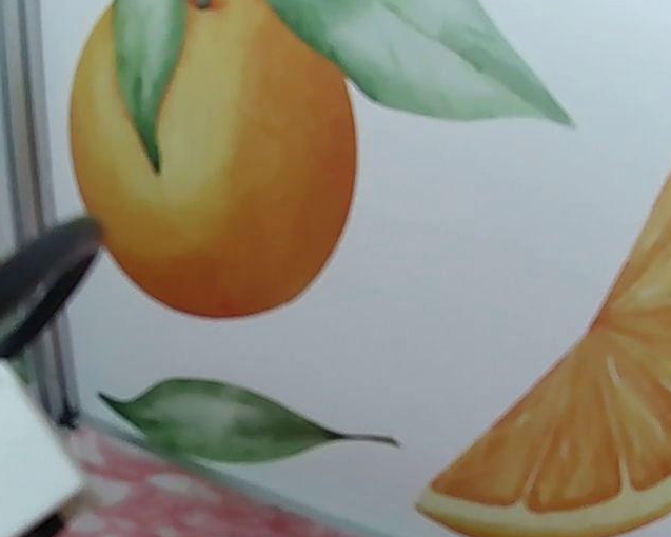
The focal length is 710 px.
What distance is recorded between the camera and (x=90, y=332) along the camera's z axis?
635mm

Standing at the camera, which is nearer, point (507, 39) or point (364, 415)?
point (507, 39)

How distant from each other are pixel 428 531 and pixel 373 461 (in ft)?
0.226

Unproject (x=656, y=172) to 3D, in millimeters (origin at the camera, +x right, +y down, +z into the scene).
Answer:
(183, -57, 360)

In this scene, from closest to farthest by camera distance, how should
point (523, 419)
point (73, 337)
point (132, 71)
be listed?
point (523, 419)
point (132, 71)
point (73, 337)

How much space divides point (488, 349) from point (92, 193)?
14.09 inches

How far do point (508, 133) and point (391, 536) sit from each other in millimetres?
314

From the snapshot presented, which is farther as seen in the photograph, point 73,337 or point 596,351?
point 73,337

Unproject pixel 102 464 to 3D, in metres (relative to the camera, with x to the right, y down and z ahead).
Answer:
(-0.199, 0.168, 0.566)

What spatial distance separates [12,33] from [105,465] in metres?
0.393

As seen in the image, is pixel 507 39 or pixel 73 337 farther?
pixel 73 337

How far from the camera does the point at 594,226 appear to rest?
0.388 metres

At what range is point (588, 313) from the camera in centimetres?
40.3

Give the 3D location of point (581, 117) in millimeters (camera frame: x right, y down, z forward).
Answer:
(143, -88, 375)

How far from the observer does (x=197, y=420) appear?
594mm

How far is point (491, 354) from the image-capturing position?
44.2cm

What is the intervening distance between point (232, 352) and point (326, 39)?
0.836ft

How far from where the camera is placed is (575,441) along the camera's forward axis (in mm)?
425

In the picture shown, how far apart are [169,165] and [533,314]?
295mm

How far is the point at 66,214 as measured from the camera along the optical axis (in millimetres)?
607

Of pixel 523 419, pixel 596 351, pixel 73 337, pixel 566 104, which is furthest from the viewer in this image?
pixel 73 337

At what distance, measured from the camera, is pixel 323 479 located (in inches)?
21.17

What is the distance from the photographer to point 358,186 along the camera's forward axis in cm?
45.9
